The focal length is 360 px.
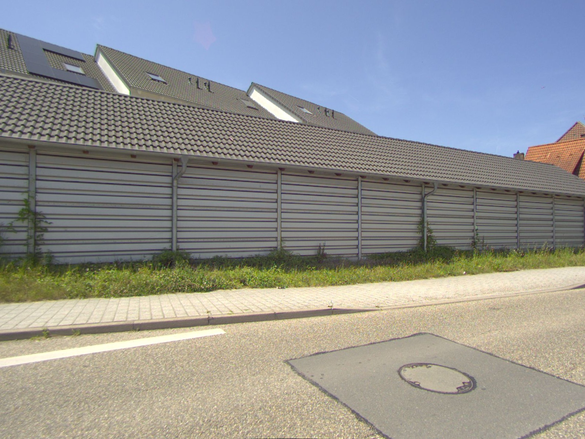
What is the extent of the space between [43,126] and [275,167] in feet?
17.2

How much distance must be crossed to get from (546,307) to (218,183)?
7370 millimetres

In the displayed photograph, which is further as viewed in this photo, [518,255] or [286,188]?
[518,255]

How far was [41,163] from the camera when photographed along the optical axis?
23.7 feet

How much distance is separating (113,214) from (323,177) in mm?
5602

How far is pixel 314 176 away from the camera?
33.8 feet

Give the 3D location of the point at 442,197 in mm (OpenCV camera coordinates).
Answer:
(5355, -768, 12930)

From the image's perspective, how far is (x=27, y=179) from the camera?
7089mm

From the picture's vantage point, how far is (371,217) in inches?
449

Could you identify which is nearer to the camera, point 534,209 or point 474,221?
point 474,221

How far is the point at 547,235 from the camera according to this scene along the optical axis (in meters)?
16.4

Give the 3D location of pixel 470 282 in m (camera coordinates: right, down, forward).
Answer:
(4.50, 1.55, 9.15)

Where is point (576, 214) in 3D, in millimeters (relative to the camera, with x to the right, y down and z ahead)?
(13724, -218, 17526)

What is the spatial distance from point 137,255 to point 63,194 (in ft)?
6.17

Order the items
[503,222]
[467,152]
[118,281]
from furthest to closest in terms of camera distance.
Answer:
[467,152] > [503,222] > [118,281]

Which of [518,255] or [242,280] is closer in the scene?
[242,280]

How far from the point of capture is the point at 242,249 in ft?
30.4

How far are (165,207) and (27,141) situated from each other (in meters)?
2.85

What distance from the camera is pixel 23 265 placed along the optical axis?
654 cm

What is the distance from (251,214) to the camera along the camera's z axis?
9424mm

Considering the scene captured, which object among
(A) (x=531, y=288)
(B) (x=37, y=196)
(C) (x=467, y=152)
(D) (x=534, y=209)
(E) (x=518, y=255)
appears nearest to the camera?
(B) (x=37, y=196)

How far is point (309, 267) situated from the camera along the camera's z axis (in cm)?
933

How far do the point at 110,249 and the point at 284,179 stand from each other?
182 inches
